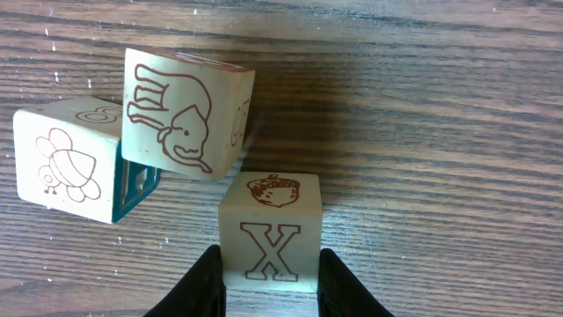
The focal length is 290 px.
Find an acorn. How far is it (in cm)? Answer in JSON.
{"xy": [274, 191], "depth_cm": 9.3}
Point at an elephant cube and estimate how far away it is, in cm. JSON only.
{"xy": [186, 114], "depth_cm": 7.4}
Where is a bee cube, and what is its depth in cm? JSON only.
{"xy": [67, 163], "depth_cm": 8.2}
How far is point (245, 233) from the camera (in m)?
0.083
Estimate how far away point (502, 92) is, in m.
0.094
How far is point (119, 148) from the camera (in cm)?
8.0
